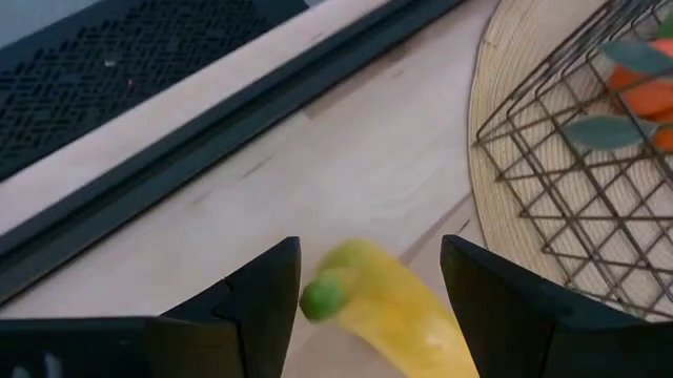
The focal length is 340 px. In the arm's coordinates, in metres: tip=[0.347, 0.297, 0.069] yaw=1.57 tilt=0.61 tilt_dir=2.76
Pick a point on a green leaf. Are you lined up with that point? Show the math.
Green leaf: at (634, 54)
Where the gripper would land if lowered straight down: (328, 256)
Gap right in the image ~ 0.171 m
Gap up in the image ~ 0.113 m
Image right, in the arm's axes = (cos(yaw), sin(yaw)) = (cos(1.57), sin(1.57)) = (0.001, 1.000)
Image up, in the arm's axes = (-sin(yaw), cos(yaw)) = (-1.000, 0.001)
Move = gap right * image right + gap up * image up = 0.171 * (0.001, 1.000) + 0.113 * (-1.000, 0.001) = (-0.113, 0.171) m
Target = tip + move = (0.347, 0.297) + (-0.113, 0.171) = (0.234, 0.468) m
Distance to move = sqrt((-0.113)**2 + 0.171**2) = 0.205 m
Lined up (within 0.02 m)? 0.205 >= 0.02, so no
